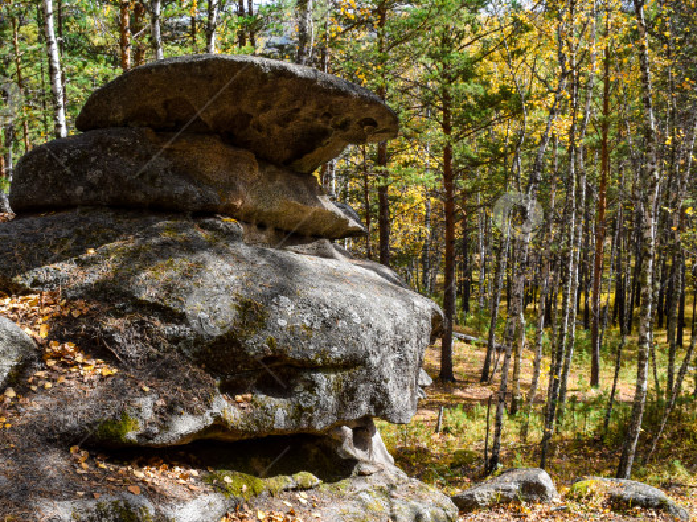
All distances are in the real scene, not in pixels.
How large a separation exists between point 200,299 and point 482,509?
6.70 m

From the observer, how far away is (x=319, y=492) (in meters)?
6.83

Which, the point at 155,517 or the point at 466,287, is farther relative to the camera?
the point at 466,287

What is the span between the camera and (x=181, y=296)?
6300mm

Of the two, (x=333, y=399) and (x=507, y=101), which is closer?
(x=333, y=399)

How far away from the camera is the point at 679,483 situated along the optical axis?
39.5 feet

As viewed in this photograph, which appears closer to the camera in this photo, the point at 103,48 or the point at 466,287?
the point at 103,48

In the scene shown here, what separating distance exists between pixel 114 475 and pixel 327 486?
2.82m

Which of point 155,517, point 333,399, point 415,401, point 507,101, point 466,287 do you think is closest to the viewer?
point 155,517

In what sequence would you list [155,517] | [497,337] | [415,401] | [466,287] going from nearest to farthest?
[155,517]
[415,401]
[497,337]
[466,287]

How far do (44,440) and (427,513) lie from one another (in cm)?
470

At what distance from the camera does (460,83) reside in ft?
46.2

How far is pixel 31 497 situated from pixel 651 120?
396 inches

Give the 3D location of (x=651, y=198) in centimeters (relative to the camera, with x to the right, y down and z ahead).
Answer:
(508, -108, 992)

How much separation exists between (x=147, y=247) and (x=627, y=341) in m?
27.1

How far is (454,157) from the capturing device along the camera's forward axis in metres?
17.5

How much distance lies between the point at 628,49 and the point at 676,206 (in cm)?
651

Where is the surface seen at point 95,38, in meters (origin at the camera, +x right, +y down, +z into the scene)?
(-7.48, -6.58, 15.16)

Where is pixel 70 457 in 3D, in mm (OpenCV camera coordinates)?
(-2578, 1824, 4923)

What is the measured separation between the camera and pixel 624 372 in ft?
76.3

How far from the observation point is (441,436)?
555 inches

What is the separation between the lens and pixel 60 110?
33.2 feet

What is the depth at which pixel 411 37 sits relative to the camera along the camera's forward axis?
43.9 feet
